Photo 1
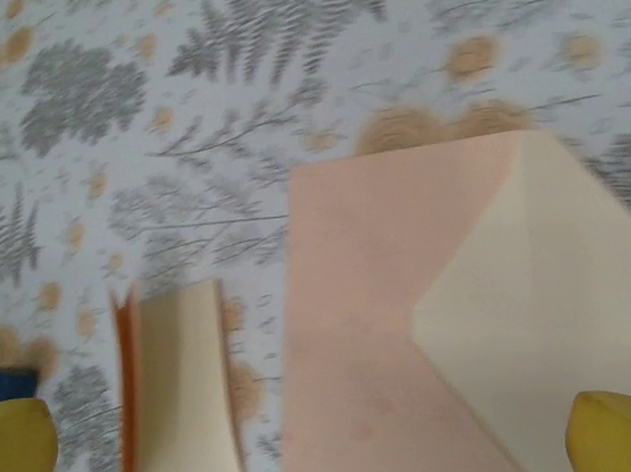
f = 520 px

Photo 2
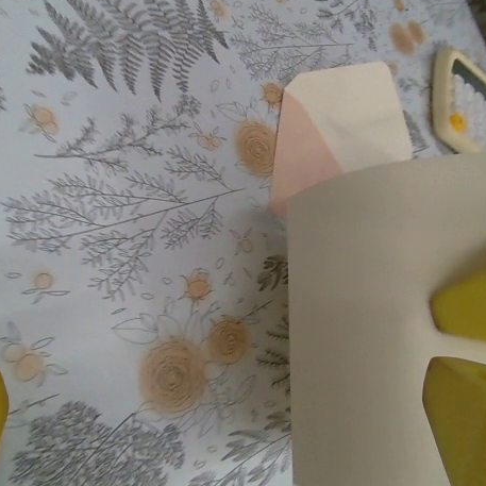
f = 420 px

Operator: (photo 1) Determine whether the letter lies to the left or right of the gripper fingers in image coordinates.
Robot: left
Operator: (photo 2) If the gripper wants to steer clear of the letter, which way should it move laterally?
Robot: left
